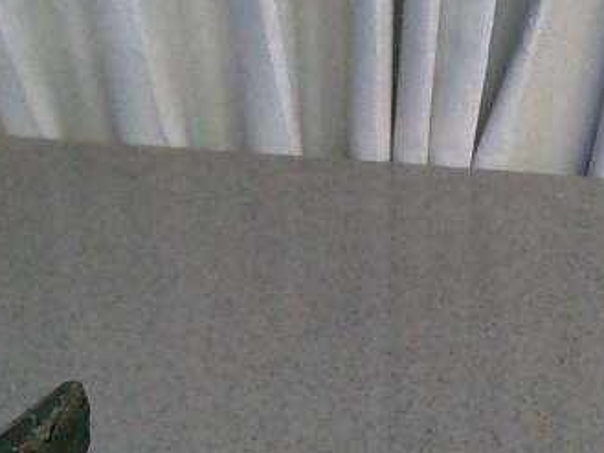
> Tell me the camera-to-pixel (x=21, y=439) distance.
approx. 0.084 m
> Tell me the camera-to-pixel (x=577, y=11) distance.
approx. 0.578 m
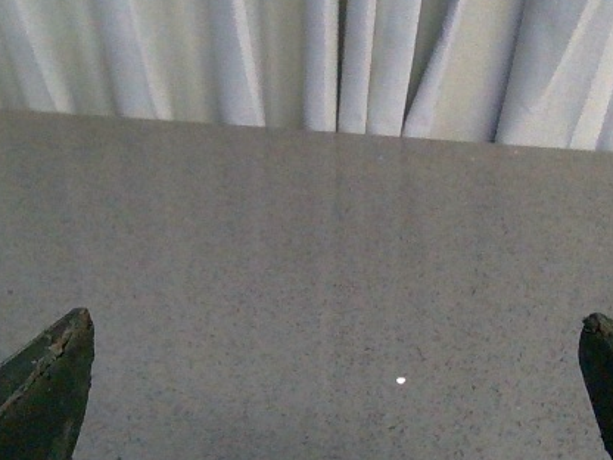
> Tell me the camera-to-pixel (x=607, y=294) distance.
approx. 0.458 m
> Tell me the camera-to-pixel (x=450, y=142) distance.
approx. 0.668 m
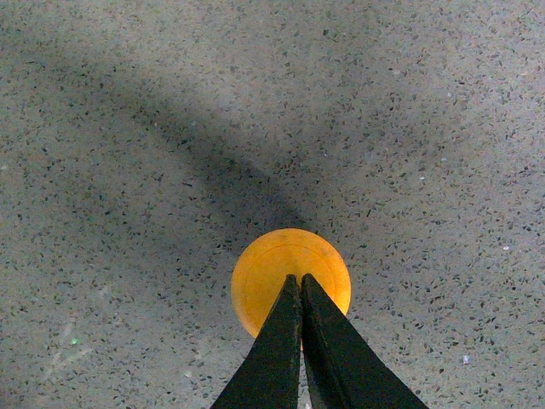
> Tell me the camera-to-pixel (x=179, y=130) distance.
approx. 0.188 m
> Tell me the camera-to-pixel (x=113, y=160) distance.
approx. 0.189 m
